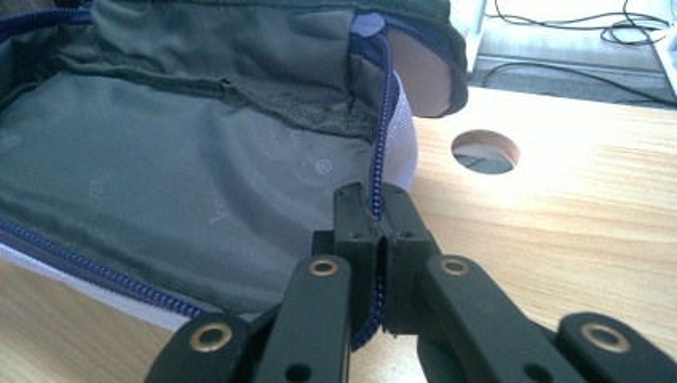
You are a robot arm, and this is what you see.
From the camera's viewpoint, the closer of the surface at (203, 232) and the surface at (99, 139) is the surface at (203, 232).
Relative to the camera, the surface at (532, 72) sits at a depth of 1408 mm.
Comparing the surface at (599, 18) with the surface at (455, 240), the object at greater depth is the surface at (599, 18).
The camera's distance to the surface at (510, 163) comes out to 261 mm.
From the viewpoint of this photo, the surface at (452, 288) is 62 mm away.
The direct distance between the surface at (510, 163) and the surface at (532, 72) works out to 1405 mm.
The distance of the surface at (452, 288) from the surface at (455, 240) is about 161 mm.
